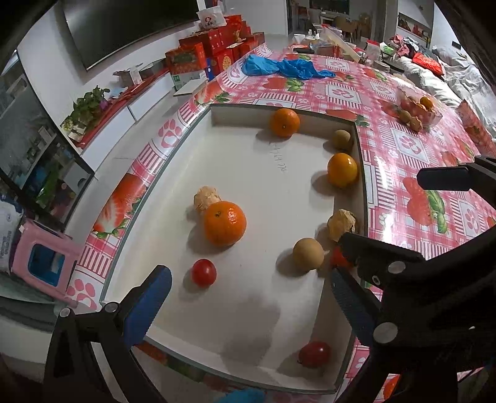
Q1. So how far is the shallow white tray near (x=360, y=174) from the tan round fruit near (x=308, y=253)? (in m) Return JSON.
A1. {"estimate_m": 0.099}

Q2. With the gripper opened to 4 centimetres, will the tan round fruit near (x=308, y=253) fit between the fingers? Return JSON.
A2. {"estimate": true}

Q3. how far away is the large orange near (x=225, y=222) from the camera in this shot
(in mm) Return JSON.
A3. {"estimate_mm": 153}

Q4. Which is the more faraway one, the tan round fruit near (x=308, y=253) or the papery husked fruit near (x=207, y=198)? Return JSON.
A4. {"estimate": "papery husked fruit"}

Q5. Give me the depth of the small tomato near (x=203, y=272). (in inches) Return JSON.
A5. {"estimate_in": 5.8}

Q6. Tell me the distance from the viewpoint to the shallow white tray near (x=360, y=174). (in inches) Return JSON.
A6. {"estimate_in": 6.5}

